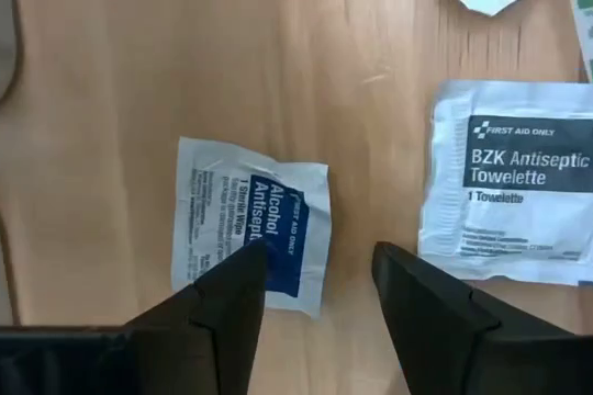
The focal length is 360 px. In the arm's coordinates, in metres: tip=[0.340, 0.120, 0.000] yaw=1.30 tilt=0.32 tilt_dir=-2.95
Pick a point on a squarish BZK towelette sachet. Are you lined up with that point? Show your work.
Squarish BZK towelette sachet: at (523, 180)
Spot straight below the gripper: (328, 262)
Gap right in the picture ≈ 0.053 m
Gap up in the picture ≈ 0.025 m
Picture right, in the arm's axes = (cos(yaw), sin(yaw)) = (cos(1.30), sin(1.30)) = (0.267, 0.964)
Picture up, in the arm's axes = (-sin(yaw), cos(yaw)) = (-0.964, 0.267)
Move = gap right × picture right + gap up × picture up = 0.053 × (0.267, 0.964) + 0.025 × (-0.964, 0.267) = (-0.010, 0.058) m
Target = tip + move = (0.340, 0.120) + (-0.010, 0.058) = (0.330, 0.178) m
Length of the move = √((-0.010)² + 0.058²) = 0.059 m
Lined up (within 0.02 m)? 0.059 ≥ 0.02, so no
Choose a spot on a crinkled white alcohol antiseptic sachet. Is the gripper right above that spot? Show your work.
Crinkled white alcohol antiseptic sachet: at (252, 224)
Spot straight below the gripper: (328, 262)
Gap right in the picture ≈ -0.021 m
Gap up in the picture ≈ 0.013 m
Picture right, in the arm's axes = (cos(yaw), sin(yaw)) = (cos(1.30), sin(1.30)) = (0.267, 0.964)
Picture up, in the arm's axes = (-sin(yaw), cos(yaw)) = (-0.964, 0.267)
Move = gap right × picture right + gap up × picture up = -0.021 × (0.267, 0.964) + 0.013 × (-0.964, 0.267) = (-0.018, -0.017) m
Target = tip + move = (0.340, 0.120) + (-0.018, -0.017) = (0.322, 0.103) m
Length of the move = √((-0.018)² + (-0.017)²) = 0.025 m
Lined up (within 0.02 m)? 0.025 ≥ 0.02, so no
